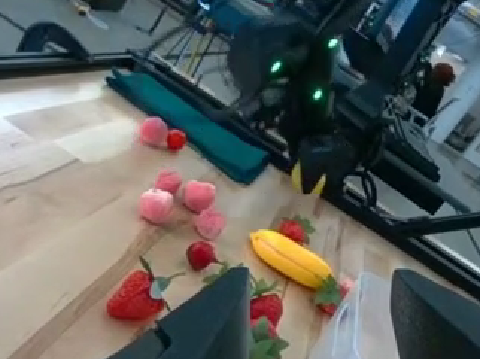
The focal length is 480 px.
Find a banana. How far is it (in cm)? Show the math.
Pixel: (289, 258)
Edge pixels: (251, 234), (324, 279)
Apparent span = sqrt((324 - 251)^2 + (279 - 234)^2) = 86 px
Physical span ≈ 7.4 cm
Distance from the camera = focal length * physical span / apparent span = 480 * 7.4 / 86 = 41.3 cm
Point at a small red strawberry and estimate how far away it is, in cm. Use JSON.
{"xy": [176, 140], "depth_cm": 47.8}
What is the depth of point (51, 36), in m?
0.525
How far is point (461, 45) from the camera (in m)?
3.953
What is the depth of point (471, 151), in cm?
391.0
